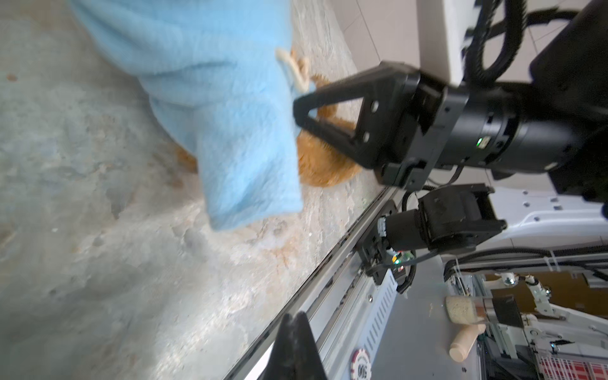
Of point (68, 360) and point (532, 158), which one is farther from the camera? Point (532, 158).
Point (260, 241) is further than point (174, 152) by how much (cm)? 3.6 cm.
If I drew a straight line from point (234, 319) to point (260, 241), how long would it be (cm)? 6.5 cm.
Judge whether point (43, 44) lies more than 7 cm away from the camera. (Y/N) Y.
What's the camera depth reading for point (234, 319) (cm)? 17.0 cm.
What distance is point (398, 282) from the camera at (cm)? 39.7 cm.
